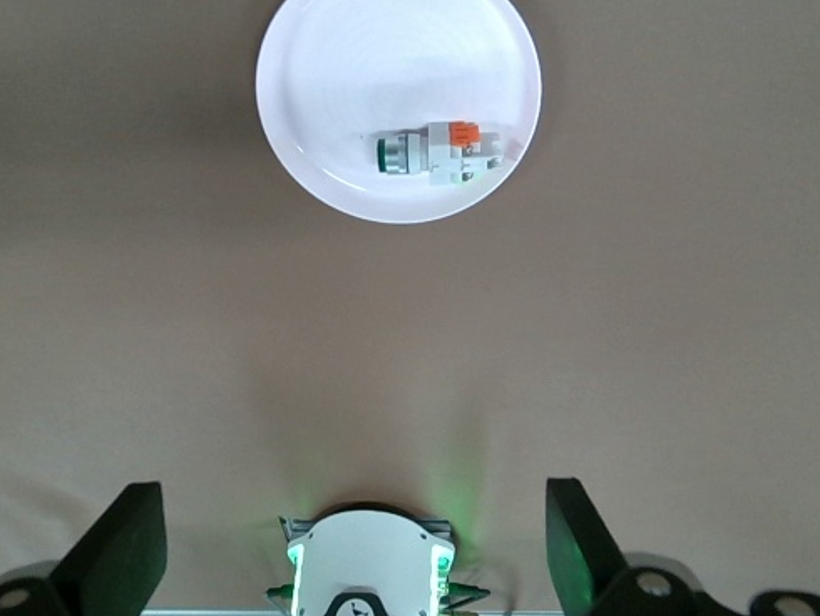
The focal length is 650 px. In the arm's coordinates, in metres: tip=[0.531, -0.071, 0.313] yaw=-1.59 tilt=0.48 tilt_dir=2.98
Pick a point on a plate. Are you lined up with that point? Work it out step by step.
Plate: pixel (397, 39)
Going straight down, the gripper lands at: (411, 77)
Offset right in the image ≈ -0.009 m
Offset up in the image ≈ 0.025 m
Image right, in the arm's axes = (cos(yaw), sin(yaw)) = (cos(-1.59), sin(-1.59)) = (-0.019, -1.000)
Image up, in the arm's axes = (-sin(yaw), cos(yaw)) = (1.000, -0.019)
Move = offset right · image right + offset up · image up = -0.009 · (-0.019, -1.000) + 0.025 · (1.000, -0.019) = (0.025, 0.009) m
Goal = tip + move = (0.531, -0.071) + (0.025, 0.009) = (0.556, -0.062) m
Length of the move = √(0.025² + 0.009²) = 0.027 m
Lined up (within 0.02 m)? 0.027 ≥ 0.02, so no
